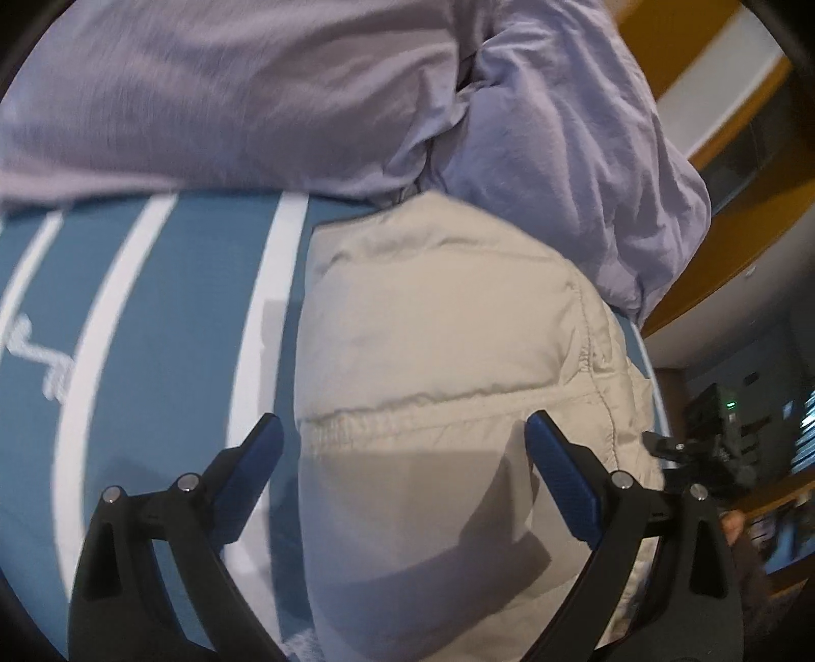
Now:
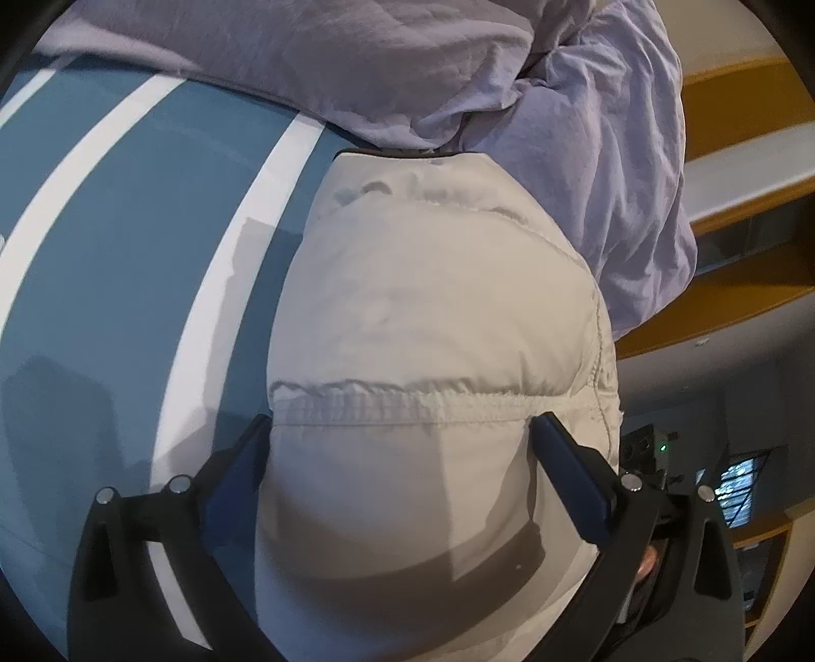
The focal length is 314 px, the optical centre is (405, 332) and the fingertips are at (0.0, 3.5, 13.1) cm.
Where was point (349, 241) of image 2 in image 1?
[327, 304]
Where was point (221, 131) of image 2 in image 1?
[223, 232]
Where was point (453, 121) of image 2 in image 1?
[416, 154]
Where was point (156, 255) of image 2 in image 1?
[199, 348]
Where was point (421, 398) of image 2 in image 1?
[390, 415]
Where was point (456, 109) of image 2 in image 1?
[413, 142]
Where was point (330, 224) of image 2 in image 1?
[315, 293]
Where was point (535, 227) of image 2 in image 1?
[488, 243]
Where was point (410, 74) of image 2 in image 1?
[360, 129]
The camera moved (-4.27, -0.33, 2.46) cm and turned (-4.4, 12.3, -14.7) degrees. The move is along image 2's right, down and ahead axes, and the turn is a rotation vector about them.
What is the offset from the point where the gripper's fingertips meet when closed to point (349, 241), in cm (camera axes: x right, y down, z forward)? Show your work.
Match in image 1: (327, 304)
Lens distortion: small
Corrected for the turn = (327, 304) rotated by (4.4, -12.3, 14.7) degrees = (264, 247)
Shift in x = 264 - 349 = -85 px
Pixels from centre = 264 - 405 = -141 px
Depth = (focal length * move right - pixels from centre * move ahead) / shift = (314 * (-4.27) - (-141) * 2.46) / (-85) = (-1340.78 - (-346.86)) / (-85) = -993.92 / (-85) = 11.7 cm
Right of the camera: about -2.2 cm
Down from the camera: about -3.5 cm
From the fingertips = (right, down, depth) - fingertips = (-2.2, -3.5, 11.7) - (0.0, 3.5, 13.1) = (-2.2, -7.0, -1.4) cm
Would the fingertips close on that exact spot? no
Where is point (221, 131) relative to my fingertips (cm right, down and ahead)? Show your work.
Match in image 1: (223, 232)
Lens distortion: too large to triangulate
Estimated depth: about 15.6 cm
Right of the camera: about -12.8 cm
Down from the camera: about -13.9 cm
From the fingertips = (right, down, depth) - fingertips = (-12.8, -13.9, 15.6) - (0.0, 3.5, 13.1) = (-12.8, -17.4, 2.5) cm
Would the fingertips close on that exact spot? no
